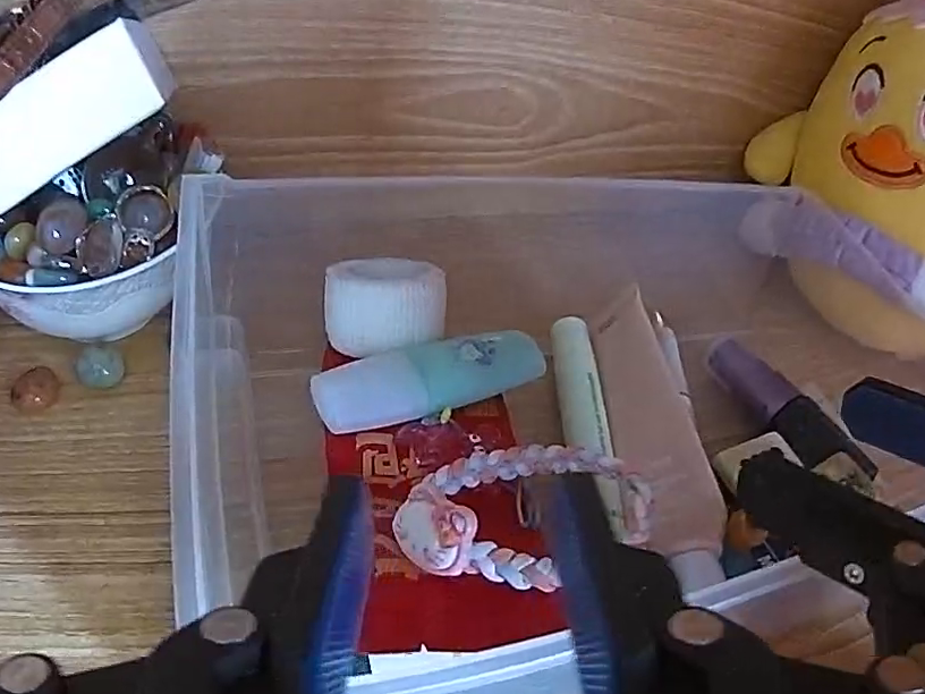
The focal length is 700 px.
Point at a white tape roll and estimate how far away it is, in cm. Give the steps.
Position in the image: (382, 294)
Edges: (324, 311), (447, 302)
Size in the image = √((447 - 324)² + (311 - 302)²) = 123 px
Physical size ≈ 3.9 cm
Distance from the camera = focal length × physical size / size in the image = 700 × 3.9 / 123 = 22.2 cm
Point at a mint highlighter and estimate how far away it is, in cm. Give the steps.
Position in the image: (432, 373)
Edges: (419, 344), (436, 413)
Size in the image = √((436 - 419)² + (413 - 344)²) = 71 px
Physical size ≈ 2.1 cm
Distance from the camera = focal length × physical size / size in the image = 700 × 2.1 / 71 = 20.7 cm
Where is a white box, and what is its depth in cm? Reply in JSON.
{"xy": [61, 115], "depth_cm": 19.0}
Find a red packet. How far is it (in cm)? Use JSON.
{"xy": [441, 458], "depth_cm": 18.1}
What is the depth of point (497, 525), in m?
0.167
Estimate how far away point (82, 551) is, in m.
0.185
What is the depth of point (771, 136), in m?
0.357
